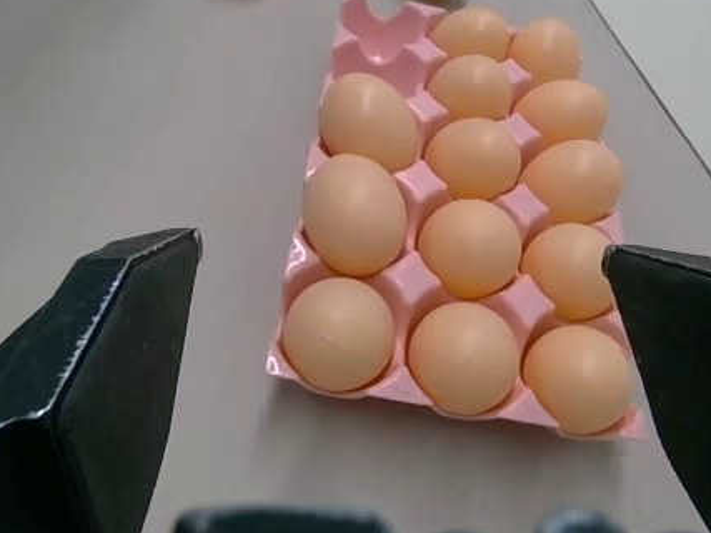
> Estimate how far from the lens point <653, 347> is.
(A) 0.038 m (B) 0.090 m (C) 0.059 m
B
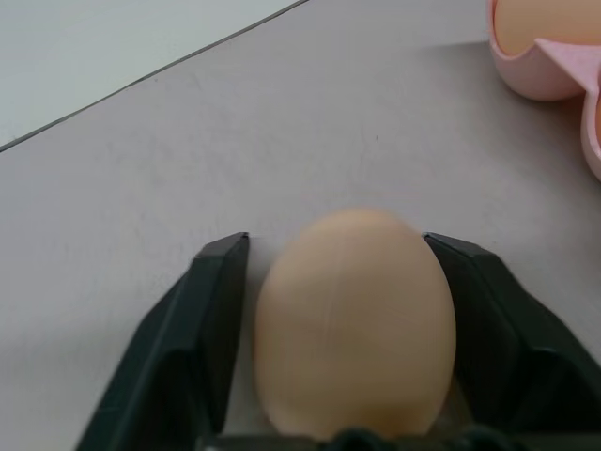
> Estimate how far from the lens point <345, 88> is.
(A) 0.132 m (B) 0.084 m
A
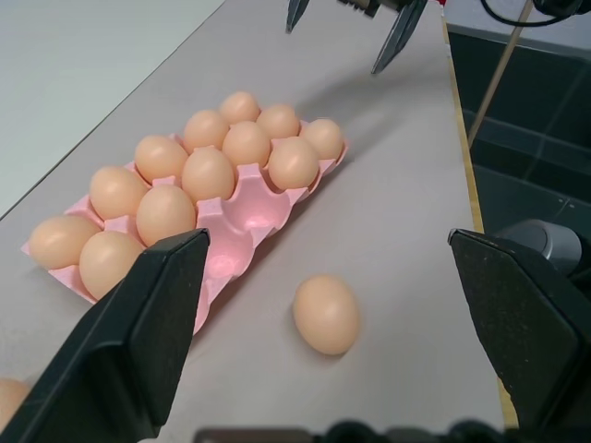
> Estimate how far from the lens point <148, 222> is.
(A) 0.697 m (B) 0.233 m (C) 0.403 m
B
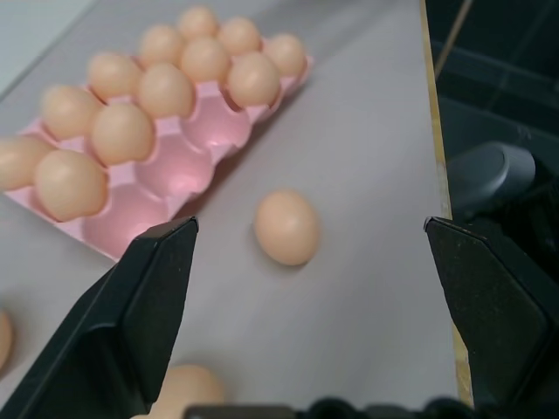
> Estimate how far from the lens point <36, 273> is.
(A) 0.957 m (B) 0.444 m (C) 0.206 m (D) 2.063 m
C
